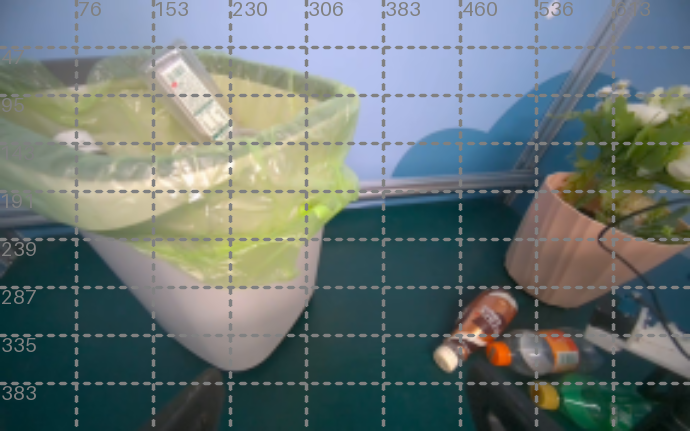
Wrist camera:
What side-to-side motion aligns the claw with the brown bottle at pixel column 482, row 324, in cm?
right by 21.5 centimeters
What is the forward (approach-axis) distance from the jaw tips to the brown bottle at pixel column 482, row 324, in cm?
approx. 20.2 centimeters
